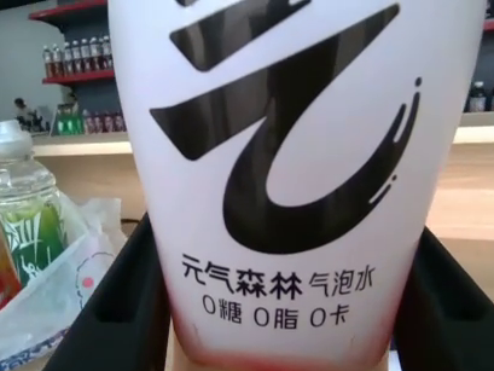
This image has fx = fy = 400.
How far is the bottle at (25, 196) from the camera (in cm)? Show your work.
Real size ≈ 15.7 cm
Opposite edges: (1, 122), (48, 264)
Size in the image = √((48 − 1)² + (264 − 122)²) = 150 px
Depth = focal length × real size ÷ size in the image = 400 × 15.7 ÷ 150 = 41.9 cm
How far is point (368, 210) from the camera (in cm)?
6.9
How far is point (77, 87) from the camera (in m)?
2.50
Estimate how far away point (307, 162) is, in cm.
6.2
